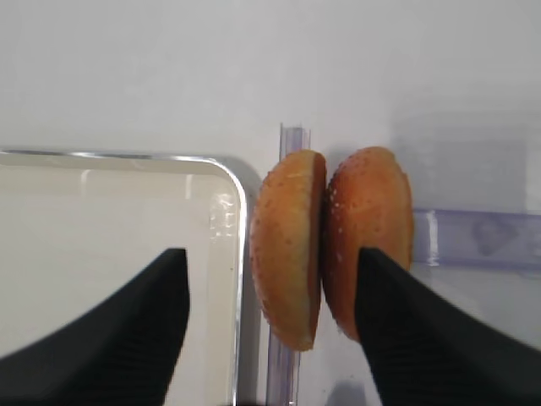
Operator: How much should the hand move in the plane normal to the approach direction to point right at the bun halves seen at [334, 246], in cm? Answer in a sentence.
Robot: It's 2.8 centimeters to the right and 2.1 centimeters down in the gripper's frame.
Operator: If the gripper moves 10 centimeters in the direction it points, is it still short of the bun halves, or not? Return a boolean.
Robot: false
